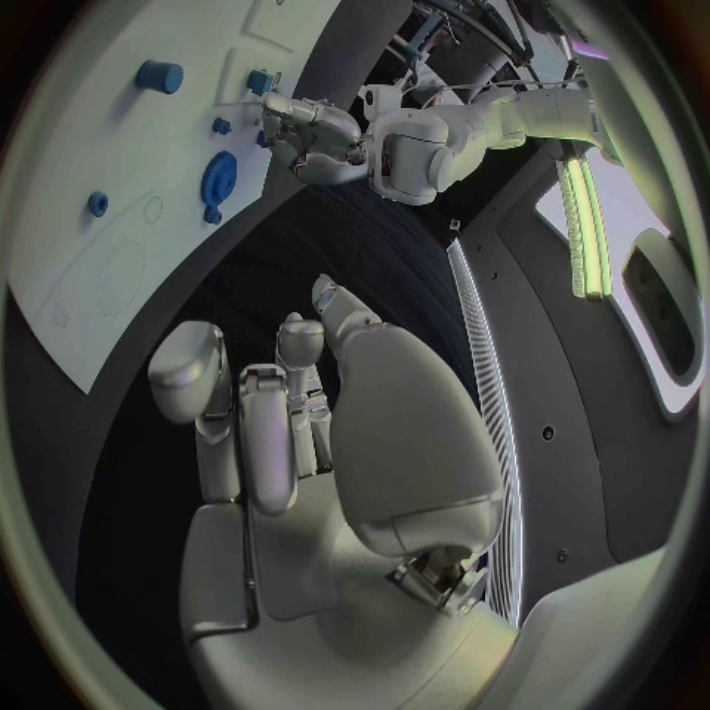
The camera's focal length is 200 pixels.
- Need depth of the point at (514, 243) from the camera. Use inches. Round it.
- Depth: 63 inches.
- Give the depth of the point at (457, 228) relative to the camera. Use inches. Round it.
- The camera is 106 inches from the point at (457, 228).
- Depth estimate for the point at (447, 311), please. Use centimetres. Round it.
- 175 centimetres from the camera.
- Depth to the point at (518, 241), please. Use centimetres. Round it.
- The camera is 156 centimetres from the point at (518, 241).
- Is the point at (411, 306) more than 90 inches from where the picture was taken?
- No
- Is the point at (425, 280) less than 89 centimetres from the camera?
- No
